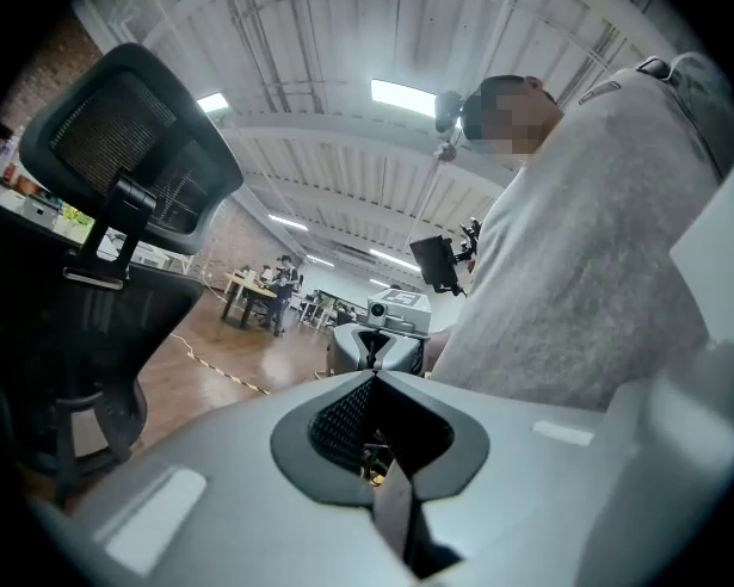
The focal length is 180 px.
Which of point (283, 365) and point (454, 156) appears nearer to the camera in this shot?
point (454, 156)

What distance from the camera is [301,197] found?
11.037 ft

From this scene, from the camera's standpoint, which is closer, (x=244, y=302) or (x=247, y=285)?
(x=247, y=285)

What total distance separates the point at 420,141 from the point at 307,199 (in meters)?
2.64

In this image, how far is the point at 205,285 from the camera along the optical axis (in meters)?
3.66

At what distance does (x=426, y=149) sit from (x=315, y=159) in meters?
1.93

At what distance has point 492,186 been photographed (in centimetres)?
141.2

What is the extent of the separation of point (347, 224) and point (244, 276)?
3.44 metres

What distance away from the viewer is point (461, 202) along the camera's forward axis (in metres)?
2.26

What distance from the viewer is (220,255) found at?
157.54 inches

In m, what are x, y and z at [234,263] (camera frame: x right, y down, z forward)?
(-3.899, -0.869, 4.590)

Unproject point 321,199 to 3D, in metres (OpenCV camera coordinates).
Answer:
(-0.915, -1.872, 3.297)

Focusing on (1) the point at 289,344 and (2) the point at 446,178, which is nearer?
(2) the point at 446,178

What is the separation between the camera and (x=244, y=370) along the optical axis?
1.65 metres

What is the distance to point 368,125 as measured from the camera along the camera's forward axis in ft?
4.98

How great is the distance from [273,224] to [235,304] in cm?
265.0

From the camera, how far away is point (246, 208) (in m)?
4.07

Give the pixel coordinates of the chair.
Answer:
[112,236]
